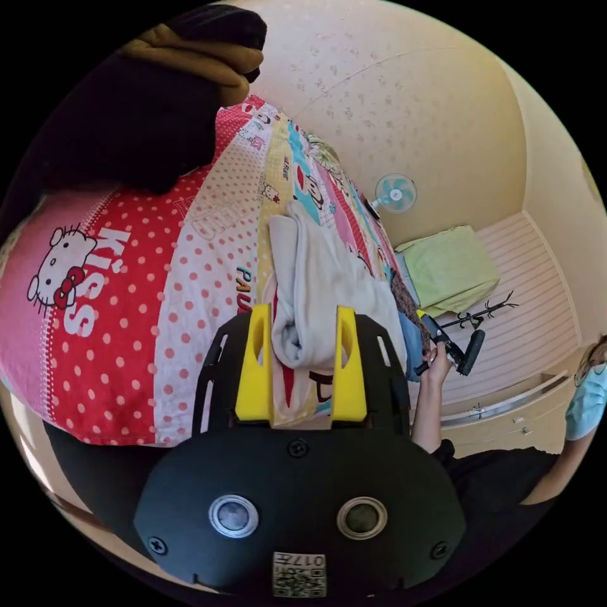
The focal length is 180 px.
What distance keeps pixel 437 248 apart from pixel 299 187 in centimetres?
250.1

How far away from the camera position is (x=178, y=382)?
14.0 centimetres

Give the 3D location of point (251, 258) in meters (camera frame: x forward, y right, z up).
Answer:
(0.267, -0.087, 0.081)

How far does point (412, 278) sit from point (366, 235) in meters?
1.715

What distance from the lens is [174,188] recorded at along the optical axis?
18.8 centimetres

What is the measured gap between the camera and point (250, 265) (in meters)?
0.259

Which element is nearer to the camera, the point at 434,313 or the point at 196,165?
the point at 196,165

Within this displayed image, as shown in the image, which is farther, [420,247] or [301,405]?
[420,247]

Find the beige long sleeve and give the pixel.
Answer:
[316, 297]

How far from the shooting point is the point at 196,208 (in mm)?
212

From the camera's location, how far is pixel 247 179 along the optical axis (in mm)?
332

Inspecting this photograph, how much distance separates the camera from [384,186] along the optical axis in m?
1.395

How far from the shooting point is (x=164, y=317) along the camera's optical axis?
5.73 inches

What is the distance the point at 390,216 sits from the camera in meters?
1.966

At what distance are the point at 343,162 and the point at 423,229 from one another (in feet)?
5.075

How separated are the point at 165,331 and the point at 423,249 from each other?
9.607ft

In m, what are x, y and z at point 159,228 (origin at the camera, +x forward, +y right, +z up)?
(0.160, -0.182, 0.100)
